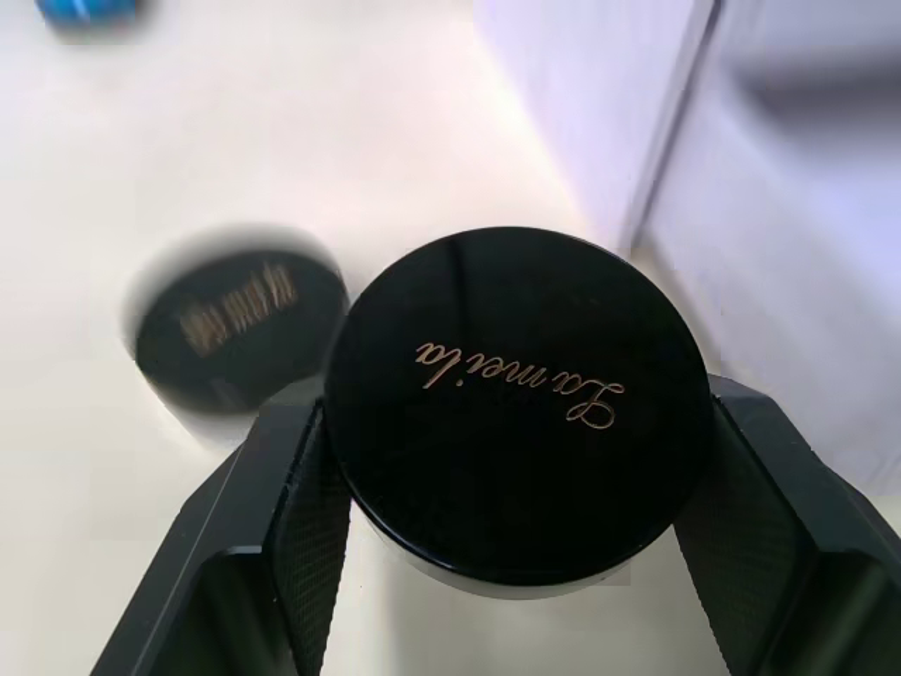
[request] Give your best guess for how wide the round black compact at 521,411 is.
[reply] Around 50 millimeters.
